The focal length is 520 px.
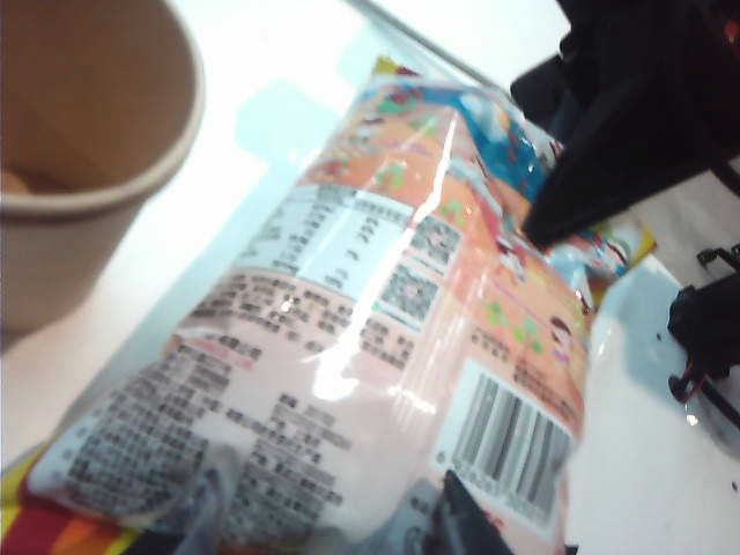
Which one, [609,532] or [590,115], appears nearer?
[590,115]

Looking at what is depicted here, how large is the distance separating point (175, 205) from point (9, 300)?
0.284 feet

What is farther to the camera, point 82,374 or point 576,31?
point 576,31

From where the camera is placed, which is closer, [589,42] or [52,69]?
[52,69]

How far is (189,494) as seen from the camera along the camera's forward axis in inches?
3.40

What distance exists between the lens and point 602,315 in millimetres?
355

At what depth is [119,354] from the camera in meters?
0.182

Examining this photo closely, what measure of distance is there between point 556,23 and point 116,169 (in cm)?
46.9

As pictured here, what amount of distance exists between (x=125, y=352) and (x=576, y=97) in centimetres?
19.0

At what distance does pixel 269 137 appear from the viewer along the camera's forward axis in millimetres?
257

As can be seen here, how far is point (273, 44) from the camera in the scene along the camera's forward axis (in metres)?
0.284

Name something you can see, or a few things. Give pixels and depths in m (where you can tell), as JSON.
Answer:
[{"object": "bag", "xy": [348, 348]}, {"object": "beige box", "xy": [81, 139], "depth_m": 0.162}]

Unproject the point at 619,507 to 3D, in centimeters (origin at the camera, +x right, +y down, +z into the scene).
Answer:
(12.7, 12.1, 28.0)

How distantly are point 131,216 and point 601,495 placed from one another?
10.51 inches

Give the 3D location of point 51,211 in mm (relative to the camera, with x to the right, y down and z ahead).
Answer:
(-57, -12, 92)

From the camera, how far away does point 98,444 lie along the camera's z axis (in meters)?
0.096

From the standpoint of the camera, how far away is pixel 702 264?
7.084 feet

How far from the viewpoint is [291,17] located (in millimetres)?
301
